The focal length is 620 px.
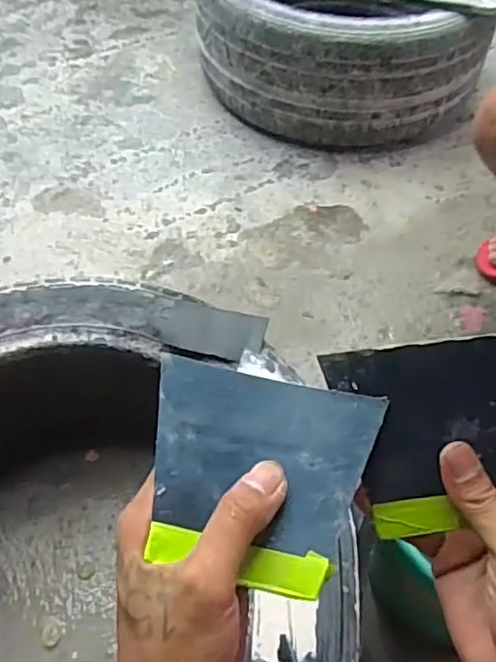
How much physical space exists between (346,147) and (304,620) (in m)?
1.004

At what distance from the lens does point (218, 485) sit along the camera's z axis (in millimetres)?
298

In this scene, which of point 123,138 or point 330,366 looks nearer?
point 330,366

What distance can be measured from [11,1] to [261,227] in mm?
1041

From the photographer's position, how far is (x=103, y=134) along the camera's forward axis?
1304mm

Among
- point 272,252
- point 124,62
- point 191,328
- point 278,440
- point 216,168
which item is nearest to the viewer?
point 278,440

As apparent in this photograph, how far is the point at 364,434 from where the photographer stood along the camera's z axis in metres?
0.305

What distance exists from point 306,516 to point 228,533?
0.045m

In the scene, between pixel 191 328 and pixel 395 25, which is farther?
pixel 395 25

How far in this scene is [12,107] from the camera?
136.2cm

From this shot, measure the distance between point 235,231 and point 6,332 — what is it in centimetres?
51.7

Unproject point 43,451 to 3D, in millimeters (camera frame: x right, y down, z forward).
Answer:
(-280, 166, 857)

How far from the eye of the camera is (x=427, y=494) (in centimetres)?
30.8

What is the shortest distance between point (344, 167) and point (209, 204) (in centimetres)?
29.9

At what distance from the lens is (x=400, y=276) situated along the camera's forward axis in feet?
3.527

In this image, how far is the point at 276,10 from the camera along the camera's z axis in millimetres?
1144

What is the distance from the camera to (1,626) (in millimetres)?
751

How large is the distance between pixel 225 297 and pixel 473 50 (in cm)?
69.7

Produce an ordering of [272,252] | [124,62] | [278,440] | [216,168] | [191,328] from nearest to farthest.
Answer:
[278,440], [191,328], [272,252], [216,168], [124,62]

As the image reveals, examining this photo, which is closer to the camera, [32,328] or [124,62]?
[32,328]

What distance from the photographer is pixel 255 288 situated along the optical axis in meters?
1.056

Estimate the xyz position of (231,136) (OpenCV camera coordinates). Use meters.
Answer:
(-0.034, -0.411, 1.312)

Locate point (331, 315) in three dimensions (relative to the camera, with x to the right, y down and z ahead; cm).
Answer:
(14.0, -2.6, 102.1)
